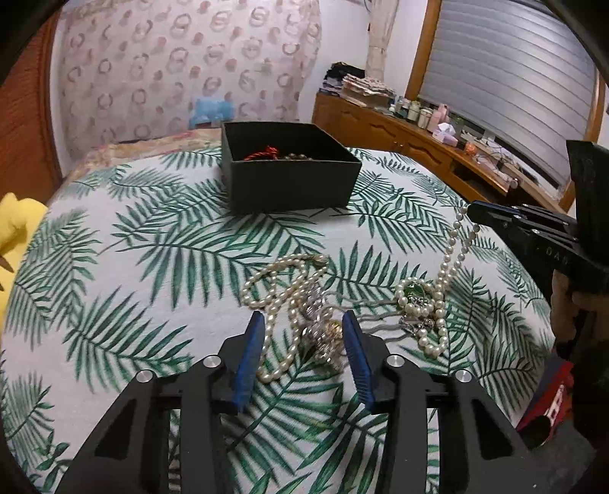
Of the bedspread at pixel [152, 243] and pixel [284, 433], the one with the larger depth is the bedspread at pixel [152, 243].
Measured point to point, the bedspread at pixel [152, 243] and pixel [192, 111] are 78.7in apart.
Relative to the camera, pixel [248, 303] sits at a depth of 6.0in.
